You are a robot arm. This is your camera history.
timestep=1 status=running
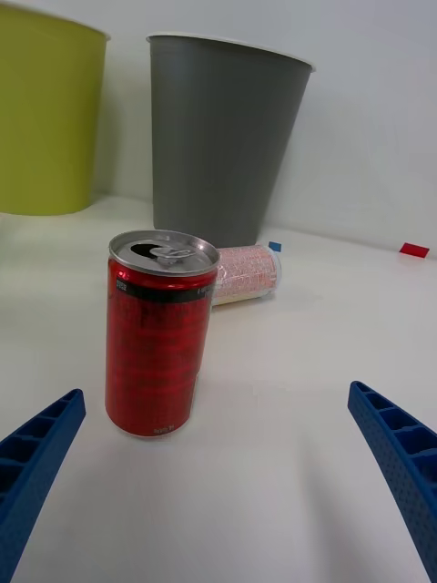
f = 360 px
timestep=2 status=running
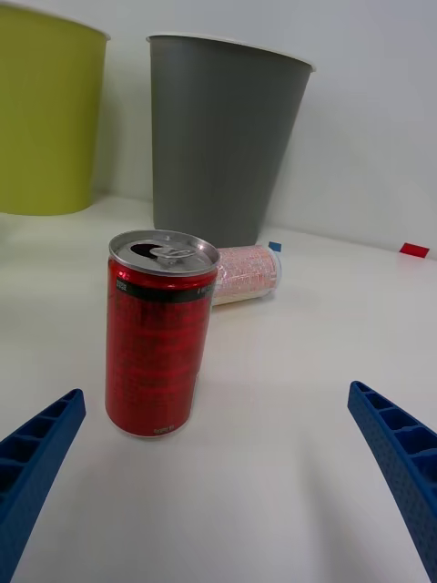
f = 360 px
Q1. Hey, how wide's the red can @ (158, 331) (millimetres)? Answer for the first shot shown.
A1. 49 mm

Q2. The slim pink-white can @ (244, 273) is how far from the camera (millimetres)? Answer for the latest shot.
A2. 326 mm

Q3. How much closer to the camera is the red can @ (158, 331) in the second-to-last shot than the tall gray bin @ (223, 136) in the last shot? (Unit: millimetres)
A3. 241 mm

